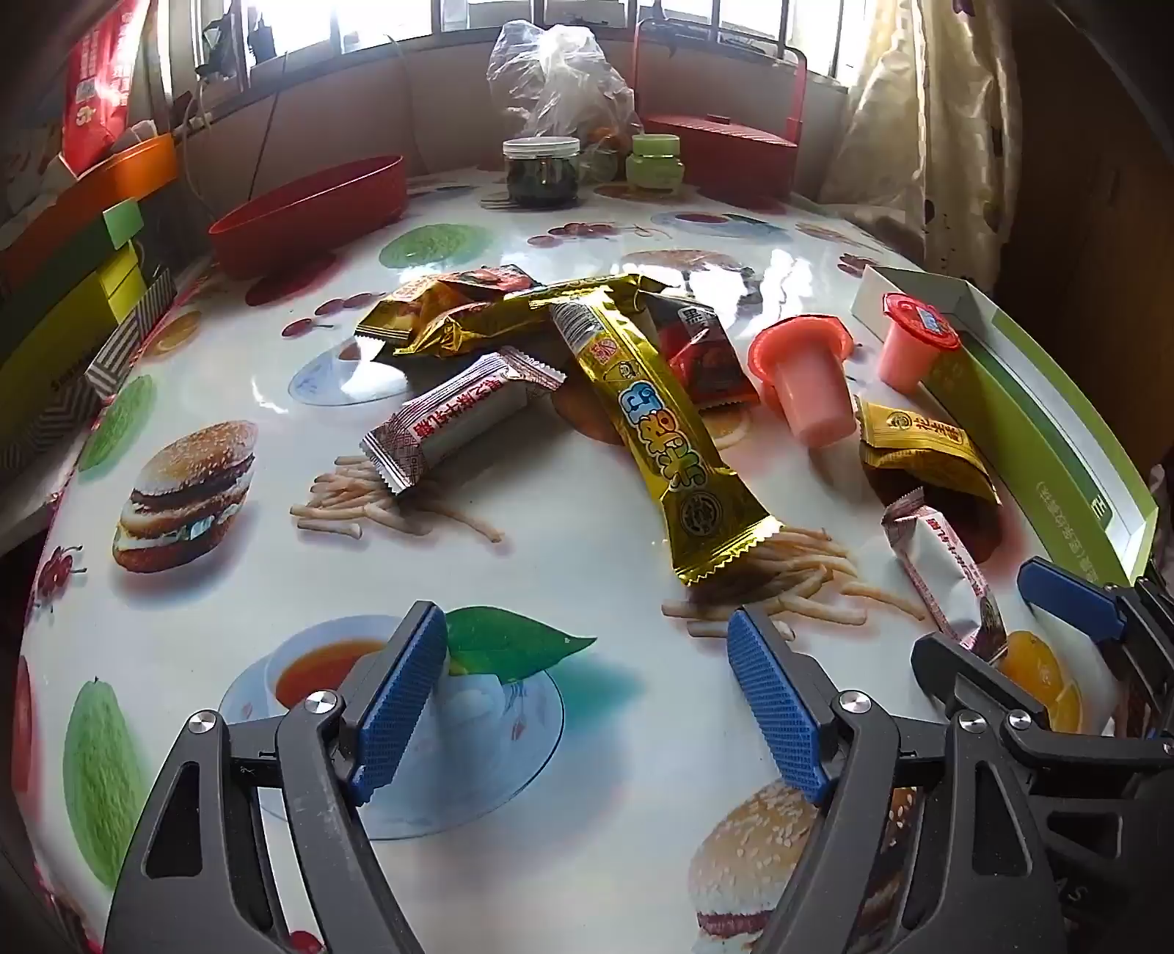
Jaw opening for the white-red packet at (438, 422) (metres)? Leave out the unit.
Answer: 0.023
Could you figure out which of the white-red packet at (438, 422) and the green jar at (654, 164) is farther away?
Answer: green jar
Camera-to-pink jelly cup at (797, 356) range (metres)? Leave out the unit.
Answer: 0.153
